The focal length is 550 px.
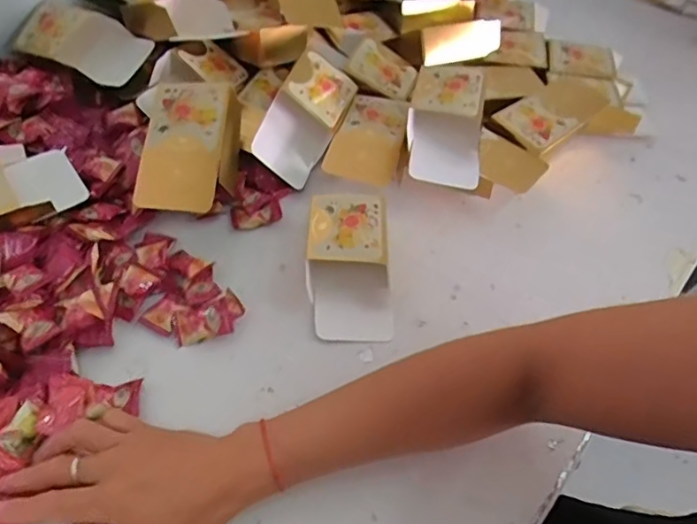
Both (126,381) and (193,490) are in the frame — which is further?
(126,381)

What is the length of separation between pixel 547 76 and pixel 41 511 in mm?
669

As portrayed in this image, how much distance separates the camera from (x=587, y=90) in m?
0.669

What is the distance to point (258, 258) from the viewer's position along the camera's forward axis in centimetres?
52.3

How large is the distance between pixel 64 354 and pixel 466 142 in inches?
16.01

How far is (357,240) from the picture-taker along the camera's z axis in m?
0.492

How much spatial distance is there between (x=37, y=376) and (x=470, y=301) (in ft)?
1.191

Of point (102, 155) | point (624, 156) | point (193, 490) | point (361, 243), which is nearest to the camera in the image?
point (193, 490)

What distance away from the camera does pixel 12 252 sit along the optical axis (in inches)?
18.37

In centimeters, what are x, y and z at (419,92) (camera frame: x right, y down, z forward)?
(7.3, -17.3, 56.7)

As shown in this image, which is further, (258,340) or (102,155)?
(102,155)

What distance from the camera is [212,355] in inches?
18.12

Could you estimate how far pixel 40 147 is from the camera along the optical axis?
0.549m

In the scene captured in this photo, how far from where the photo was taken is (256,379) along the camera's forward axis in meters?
0.449

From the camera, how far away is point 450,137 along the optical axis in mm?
550

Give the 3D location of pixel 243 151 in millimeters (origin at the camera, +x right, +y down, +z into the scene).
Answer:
(-107, -112, 565)

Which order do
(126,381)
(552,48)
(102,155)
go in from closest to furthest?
(126,381)
(102,155)
(552,48)

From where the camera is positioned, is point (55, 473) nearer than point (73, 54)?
Yes

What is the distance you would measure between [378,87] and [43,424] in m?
0.468

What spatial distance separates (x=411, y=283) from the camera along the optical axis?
1.691 feet

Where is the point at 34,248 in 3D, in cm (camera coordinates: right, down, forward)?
(-26.9, -1.2, 47.4)

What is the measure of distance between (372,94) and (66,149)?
0.328 metres

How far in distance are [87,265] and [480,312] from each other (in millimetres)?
344
